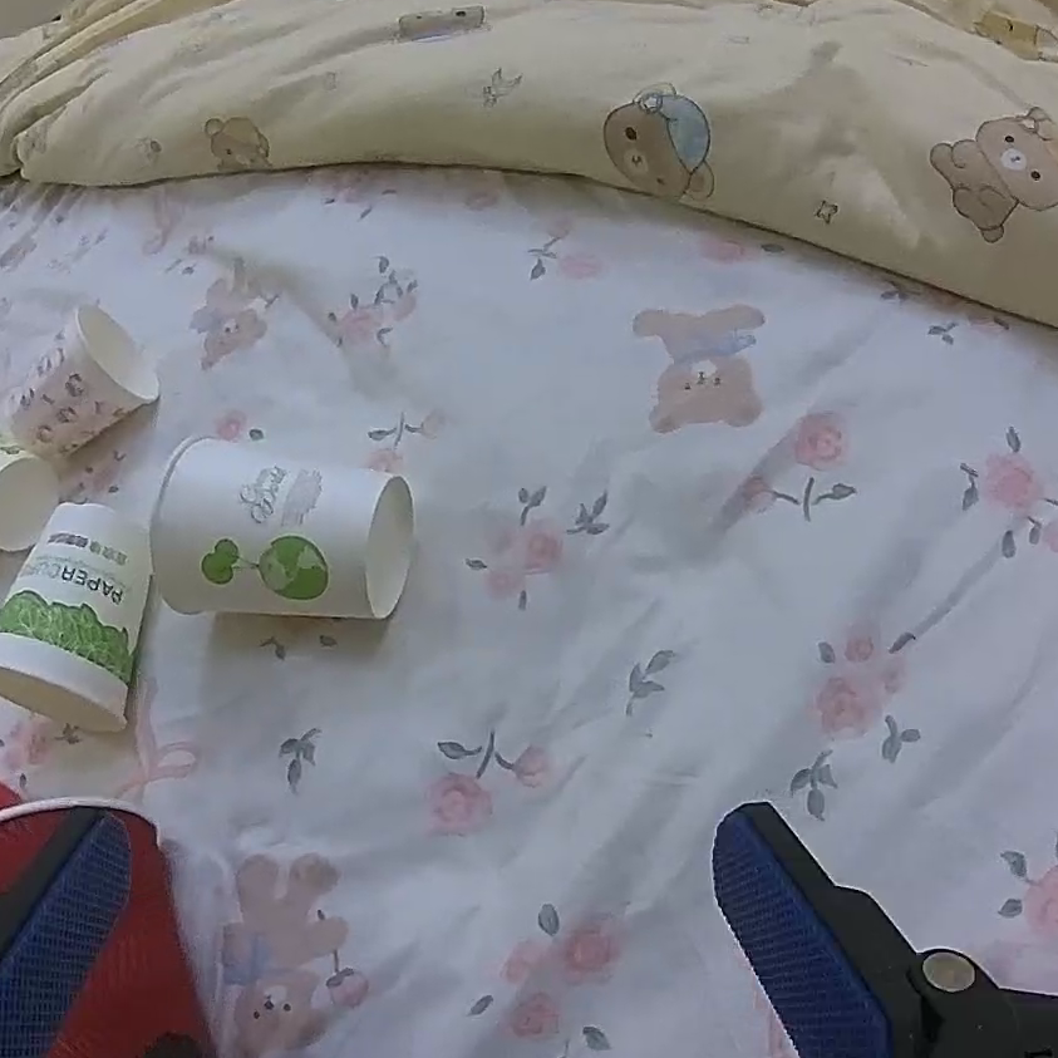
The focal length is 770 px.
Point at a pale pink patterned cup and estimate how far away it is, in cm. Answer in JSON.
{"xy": [92, 379], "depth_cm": 36.4}
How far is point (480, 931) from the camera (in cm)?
22.1
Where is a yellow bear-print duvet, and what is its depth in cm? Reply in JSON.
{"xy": [845, 62], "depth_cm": 22.7}
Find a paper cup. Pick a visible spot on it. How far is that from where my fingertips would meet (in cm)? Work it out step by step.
Where the fingertips would meet: pixel (427, 812), depth ≈ 12.9 cm
Paper cup: pixel (252, 532), depth ≈ 25.9 cm
Ahead = object depth − fingertip depth = 25.9 − 12.9 = 13.0 cm
Right of the fingertips ≈ -5.8 cm
Down from the fingertips ≈ -5.9 cm
Straight-line distance = √(ahead² + right² + down²) = √(13.0² + (-5.8)² + (-5.9)²) = 15.4 cm
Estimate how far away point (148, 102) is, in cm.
45.2
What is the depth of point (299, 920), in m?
0.25
